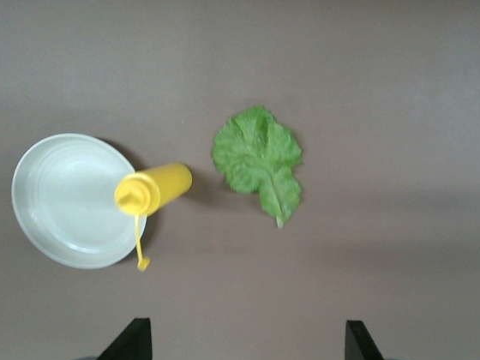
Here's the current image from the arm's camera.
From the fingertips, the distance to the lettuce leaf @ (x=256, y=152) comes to 13.1 in.
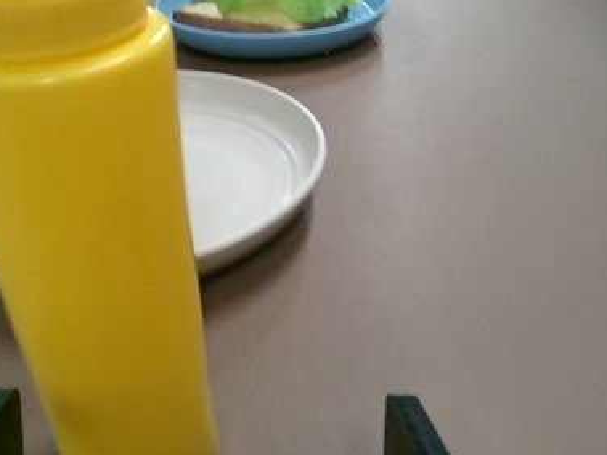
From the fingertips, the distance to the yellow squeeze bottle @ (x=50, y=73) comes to 3.9 in.
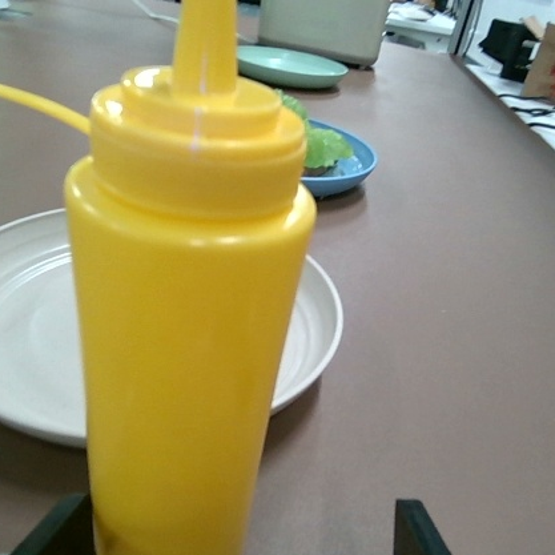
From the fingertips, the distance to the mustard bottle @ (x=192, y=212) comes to 4.4 in.
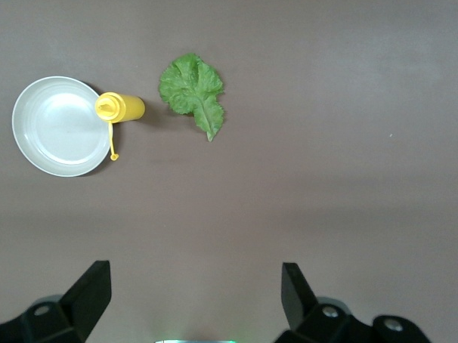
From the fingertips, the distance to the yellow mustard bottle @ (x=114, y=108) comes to 14.0 in.
